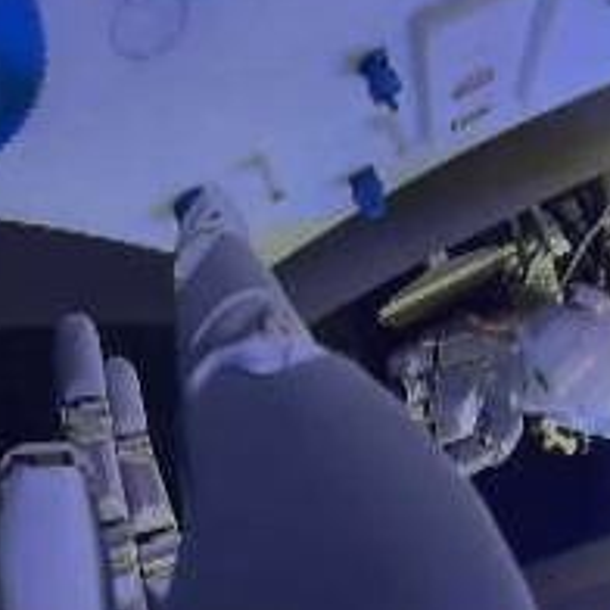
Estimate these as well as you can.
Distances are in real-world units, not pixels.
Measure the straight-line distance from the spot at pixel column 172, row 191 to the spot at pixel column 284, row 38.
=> 8.6 cm
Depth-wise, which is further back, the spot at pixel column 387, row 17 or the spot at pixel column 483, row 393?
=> the spot at pixel column 483, row 393
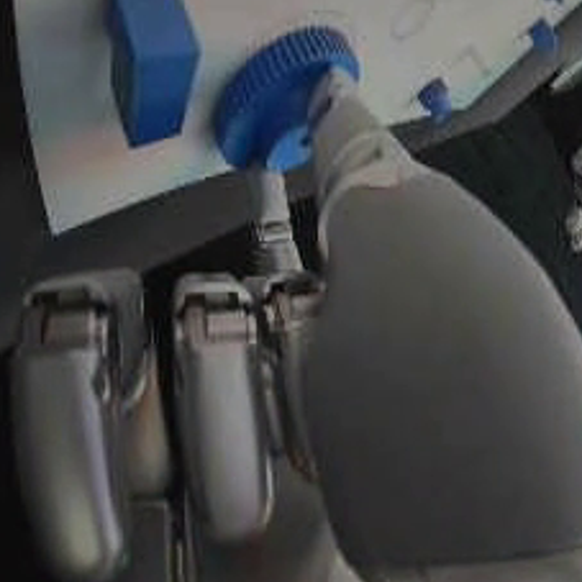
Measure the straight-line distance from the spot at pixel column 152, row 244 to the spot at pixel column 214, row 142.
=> 8.7 cm
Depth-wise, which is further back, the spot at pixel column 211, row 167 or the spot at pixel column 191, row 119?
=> the spot at pixel column 211, row 167
